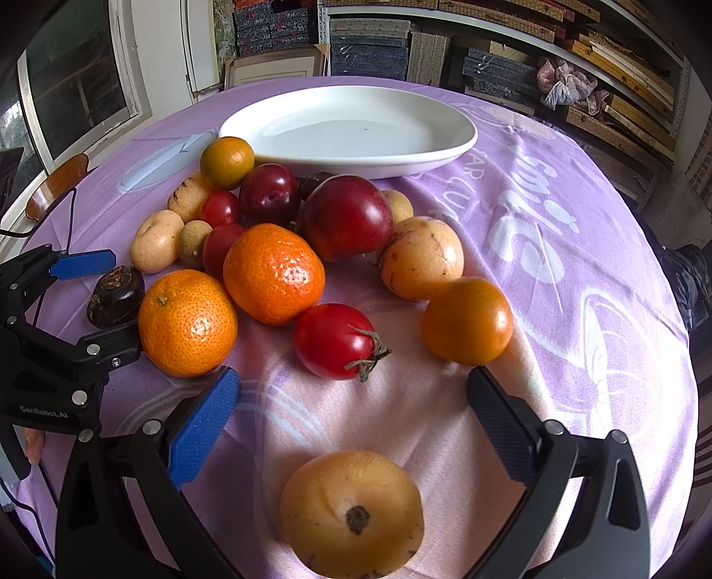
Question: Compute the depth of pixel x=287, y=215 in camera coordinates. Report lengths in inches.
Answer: around 6.3 in

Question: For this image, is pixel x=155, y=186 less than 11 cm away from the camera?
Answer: no

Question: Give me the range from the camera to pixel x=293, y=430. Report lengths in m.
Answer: around 0.096 m

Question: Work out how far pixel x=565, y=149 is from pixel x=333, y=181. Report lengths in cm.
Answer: around 48.7 cm

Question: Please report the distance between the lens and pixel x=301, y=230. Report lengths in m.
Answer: around 0.124 m

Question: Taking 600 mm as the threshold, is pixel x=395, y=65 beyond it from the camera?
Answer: yes

